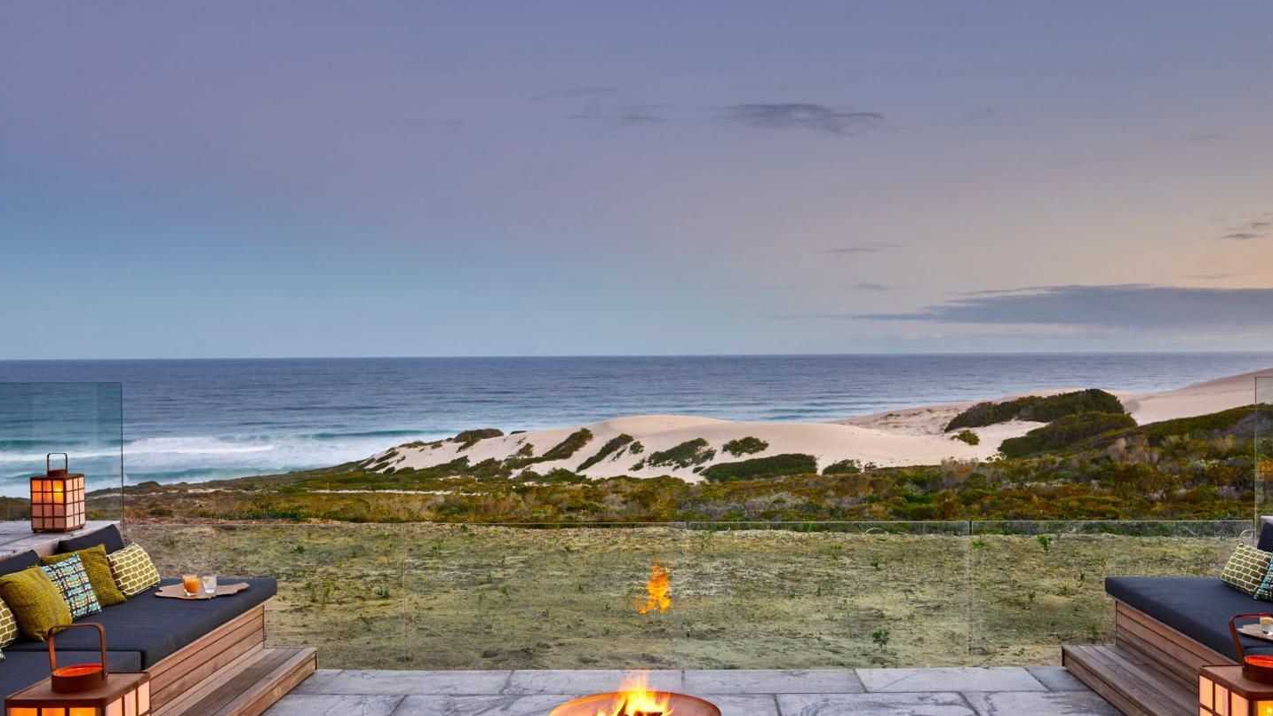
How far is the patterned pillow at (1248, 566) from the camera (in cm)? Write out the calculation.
Edge pixels: (1256, 547), (1236, 588)
Physical size: about 25.8 cm
Apparent size = sqrt((1256 - 1236)^2 + (588 - 547)^2) = 46 px
Focal length: about 940 px
Depth = focal length * physical size / apparent size = 940 * 25.8 / 46 = 527.2 cm
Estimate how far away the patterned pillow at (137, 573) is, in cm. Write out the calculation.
Edge pixels: (124, 547), (142, 591)
Physical size: about 27.5 cm
Apparent size = sqrt((142 - 124)^2 + (591 - 547)^2) = 48 px
Depth = focal length * physical size / apparent size = 940 * 27.5 / 48 = 538.5 cm
